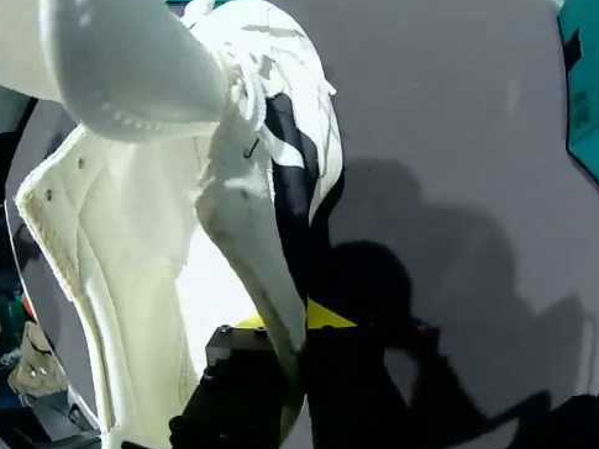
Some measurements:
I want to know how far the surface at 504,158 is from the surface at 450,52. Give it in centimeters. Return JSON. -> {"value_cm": 11}
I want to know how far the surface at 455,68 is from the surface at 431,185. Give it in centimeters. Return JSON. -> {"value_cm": 12}
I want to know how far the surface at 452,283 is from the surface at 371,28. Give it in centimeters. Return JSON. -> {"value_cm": 24}
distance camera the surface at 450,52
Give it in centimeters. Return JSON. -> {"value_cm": 18}
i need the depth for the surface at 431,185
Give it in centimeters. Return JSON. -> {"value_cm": 17}
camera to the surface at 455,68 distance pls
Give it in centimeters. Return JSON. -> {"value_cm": 18}
